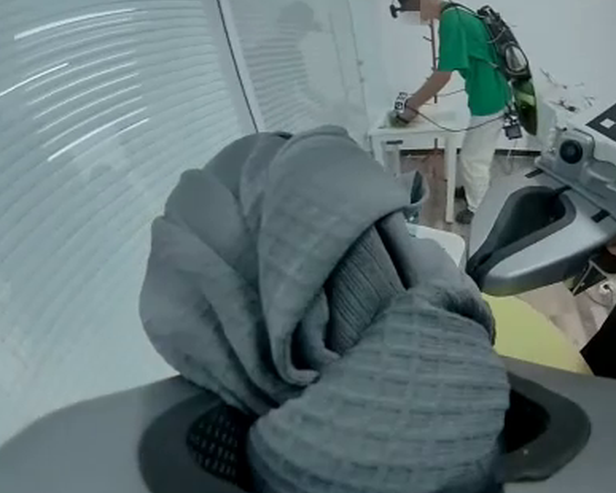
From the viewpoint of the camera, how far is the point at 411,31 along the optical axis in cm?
169.7

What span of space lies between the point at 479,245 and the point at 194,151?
0.548m

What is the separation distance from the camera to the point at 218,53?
18.80 inches

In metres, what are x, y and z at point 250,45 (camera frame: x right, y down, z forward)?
(-0.179, -0.526, 0.538)

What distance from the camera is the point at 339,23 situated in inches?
37.62

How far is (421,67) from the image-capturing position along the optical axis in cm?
190.8

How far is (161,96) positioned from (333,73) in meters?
0.868

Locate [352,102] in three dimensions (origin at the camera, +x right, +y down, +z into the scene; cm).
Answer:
(21.8, -80.9, 120.7)

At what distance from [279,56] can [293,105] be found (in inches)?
6.48

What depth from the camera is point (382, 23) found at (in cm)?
172.3

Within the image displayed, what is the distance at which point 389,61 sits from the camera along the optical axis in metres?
1.953

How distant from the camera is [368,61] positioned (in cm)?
140.8

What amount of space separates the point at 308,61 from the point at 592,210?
993mm

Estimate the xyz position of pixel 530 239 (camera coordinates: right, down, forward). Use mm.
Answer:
(114, -3, 91)

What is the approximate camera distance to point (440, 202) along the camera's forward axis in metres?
1.978

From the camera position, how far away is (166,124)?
42.5cm
